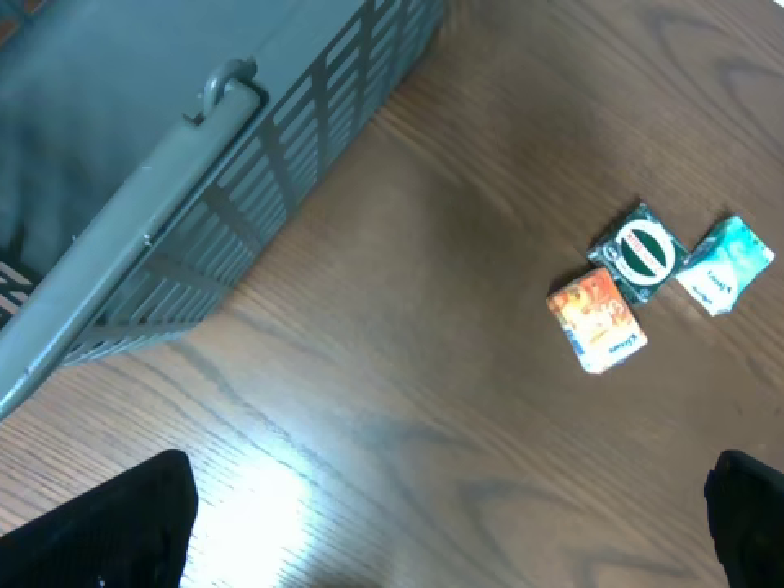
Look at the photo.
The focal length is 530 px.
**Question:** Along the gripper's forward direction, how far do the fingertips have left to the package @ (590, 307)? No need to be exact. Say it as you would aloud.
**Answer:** Thirty-one centimetres.

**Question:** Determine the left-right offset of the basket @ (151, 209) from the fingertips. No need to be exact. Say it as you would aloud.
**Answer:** Left by ten centimetres.

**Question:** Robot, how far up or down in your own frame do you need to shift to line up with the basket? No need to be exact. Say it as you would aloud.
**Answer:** Up by two centimetres.

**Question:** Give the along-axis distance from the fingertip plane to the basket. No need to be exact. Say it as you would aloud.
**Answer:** Ten centimetres.

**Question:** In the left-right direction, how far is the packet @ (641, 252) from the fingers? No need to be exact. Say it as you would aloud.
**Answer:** Right by sixteen centimetres.

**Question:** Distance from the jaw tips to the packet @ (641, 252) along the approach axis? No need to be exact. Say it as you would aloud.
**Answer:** Thirty-five centimetres.

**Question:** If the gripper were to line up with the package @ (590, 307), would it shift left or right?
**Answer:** Right.

